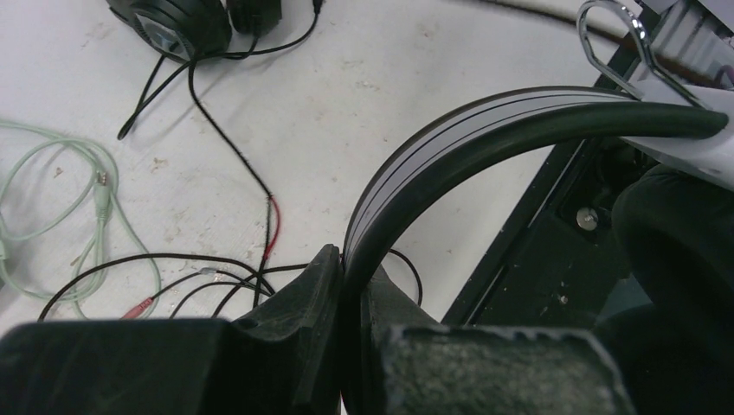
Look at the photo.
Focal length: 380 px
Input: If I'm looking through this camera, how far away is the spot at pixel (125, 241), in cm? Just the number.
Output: 38.0
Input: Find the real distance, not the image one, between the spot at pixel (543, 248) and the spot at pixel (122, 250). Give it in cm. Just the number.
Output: 47.2
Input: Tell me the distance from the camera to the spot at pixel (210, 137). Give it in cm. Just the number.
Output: 40.9
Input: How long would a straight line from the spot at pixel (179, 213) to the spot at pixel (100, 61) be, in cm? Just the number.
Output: 18.6
